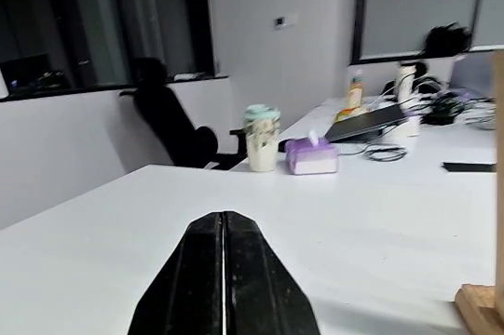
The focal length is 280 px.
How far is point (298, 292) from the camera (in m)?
0.063
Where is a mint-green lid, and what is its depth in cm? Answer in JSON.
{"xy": [256, 112], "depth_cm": 63.8}
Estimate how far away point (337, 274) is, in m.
0.333
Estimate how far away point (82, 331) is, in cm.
28.6
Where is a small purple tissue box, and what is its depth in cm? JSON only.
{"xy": [308, 158], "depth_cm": 63.0}
